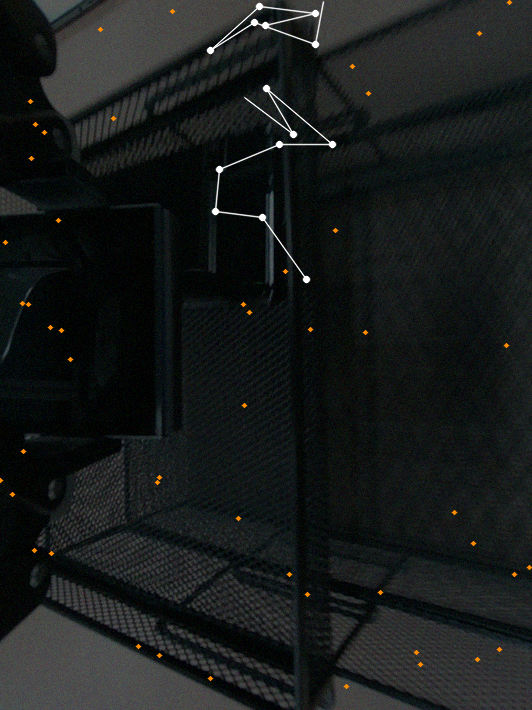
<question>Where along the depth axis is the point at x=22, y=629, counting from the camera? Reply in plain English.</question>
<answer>Roughly 0.515m from the viewpoint.</answer>
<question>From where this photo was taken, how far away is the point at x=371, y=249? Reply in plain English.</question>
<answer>Somewhere near 0.283m.</answer>
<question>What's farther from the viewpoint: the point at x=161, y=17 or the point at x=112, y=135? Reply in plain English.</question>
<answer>The point at x=161, y=17 is further.</answer>
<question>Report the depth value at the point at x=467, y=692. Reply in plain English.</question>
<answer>Looks like 0.155m.</answer>
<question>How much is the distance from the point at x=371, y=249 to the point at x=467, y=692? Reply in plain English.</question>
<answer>roughly 0.232m</answer>
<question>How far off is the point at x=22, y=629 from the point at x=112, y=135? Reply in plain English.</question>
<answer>My estimate is 0.575m.</answer>
